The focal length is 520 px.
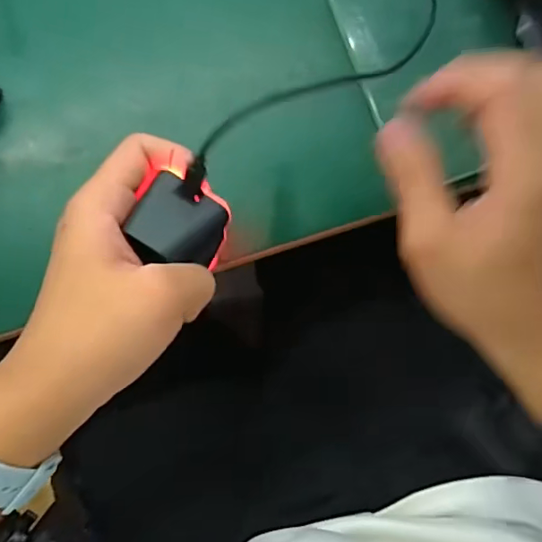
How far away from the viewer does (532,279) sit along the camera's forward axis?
248 millimetres

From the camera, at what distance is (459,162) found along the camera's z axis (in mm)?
233

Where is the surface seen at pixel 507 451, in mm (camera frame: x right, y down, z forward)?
(138, 106, 311)

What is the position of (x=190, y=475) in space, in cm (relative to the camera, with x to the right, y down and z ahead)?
(-8.0, 20.1, 52.2)

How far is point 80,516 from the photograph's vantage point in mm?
501

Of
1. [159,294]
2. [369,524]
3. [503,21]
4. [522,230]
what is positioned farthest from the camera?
[369,524]

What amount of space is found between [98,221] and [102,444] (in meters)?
0.37

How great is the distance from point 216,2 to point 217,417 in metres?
0.38

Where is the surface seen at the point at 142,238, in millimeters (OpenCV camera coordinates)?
(-58, -15, 233)

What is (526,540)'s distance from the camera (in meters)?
0.38

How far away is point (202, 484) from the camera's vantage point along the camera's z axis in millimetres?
517

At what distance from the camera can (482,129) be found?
22.4 centimetres

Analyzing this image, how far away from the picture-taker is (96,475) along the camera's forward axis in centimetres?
51.8

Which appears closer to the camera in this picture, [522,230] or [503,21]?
[522,230]

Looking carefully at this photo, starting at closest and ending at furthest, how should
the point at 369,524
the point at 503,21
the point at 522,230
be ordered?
the point at 522,230
the point at 503,21
the point at 369,524

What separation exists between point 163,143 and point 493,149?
5.97 inches

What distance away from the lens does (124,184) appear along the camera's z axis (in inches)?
9.51

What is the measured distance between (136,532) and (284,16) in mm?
470

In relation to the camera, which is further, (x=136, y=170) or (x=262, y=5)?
(x=262, y=5)

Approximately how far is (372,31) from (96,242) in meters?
0.24

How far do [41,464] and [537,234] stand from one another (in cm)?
24.7

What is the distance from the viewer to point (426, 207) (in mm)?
244

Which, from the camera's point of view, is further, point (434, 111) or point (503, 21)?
point (503, 21)
